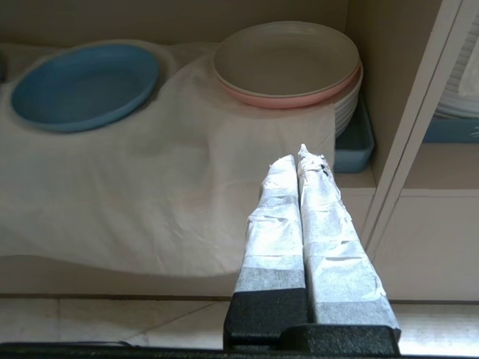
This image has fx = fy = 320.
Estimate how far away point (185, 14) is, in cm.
58.7
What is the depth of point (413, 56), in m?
0.30
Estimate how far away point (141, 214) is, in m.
0.43
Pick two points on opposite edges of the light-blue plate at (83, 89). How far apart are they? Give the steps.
True span ≈ 19.7 cm
Edges: (13, 108), (158, 69)
Span in the image = sqrt((158 - 13)^2 + (108 - 69)^2) = 150 px
